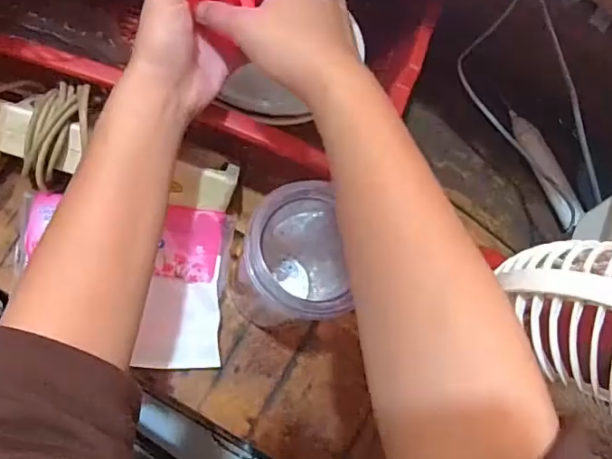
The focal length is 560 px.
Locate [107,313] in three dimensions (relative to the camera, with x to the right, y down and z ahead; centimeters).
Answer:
(-10.1, 4.1, 26.8)

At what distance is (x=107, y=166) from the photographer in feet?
0.933

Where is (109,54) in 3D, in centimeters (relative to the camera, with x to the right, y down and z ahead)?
(-13.9, -13.6, 38.4)

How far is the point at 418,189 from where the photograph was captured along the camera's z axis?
0.248m

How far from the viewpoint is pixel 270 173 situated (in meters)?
0.490

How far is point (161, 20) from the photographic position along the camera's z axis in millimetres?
297

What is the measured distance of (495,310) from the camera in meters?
0.218

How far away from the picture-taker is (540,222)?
0.566 m

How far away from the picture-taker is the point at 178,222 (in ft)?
1.362

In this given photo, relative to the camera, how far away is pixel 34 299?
0.255 metres

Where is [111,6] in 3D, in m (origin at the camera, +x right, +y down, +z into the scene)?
(-0.142, -0.183, 0.396)

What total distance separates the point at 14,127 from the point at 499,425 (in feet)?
1.252

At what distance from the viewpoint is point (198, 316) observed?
0.420 meters
